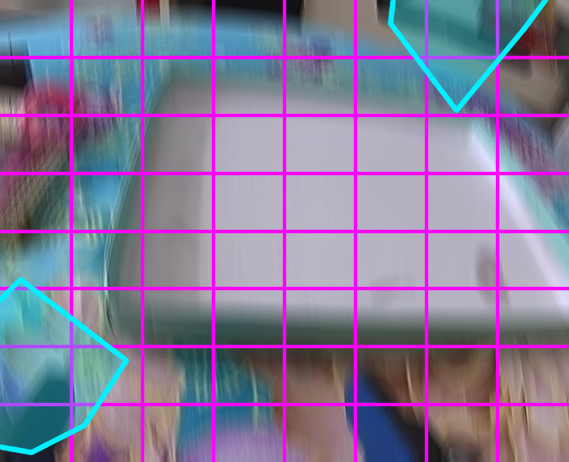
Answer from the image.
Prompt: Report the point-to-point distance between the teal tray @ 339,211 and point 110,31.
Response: 36.3 cm

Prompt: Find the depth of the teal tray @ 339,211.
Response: 25.0 cm

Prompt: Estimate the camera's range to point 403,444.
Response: 7.9 cm

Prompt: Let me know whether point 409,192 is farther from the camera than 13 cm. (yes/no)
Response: yes

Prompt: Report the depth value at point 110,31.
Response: 40.4 cm

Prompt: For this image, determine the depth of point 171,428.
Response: 14.2 cm

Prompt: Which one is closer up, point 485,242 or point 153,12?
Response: point 485,242

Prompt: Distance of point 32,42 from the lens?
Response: 38.0 cm

